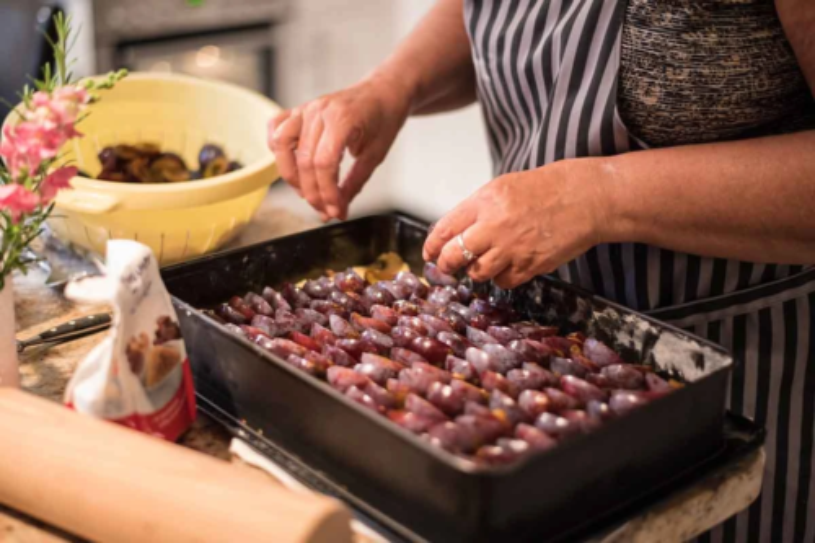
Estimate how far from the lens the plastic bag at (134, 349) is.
113.1 cm.
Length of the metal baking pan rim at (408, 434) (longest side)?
38.4 cm.
